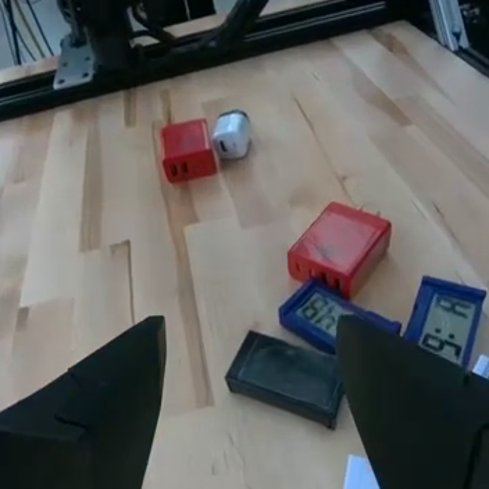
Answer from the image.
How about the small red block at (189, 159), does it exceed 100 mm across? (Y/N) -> N
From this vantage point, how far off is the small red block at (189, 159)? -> 39.1 cm
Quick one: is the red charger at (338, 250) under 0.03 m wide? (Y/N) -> N
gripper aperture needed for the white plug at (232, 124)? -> 3.3 cm
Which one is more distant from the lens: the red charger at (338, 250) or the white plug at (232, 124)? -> The white plug
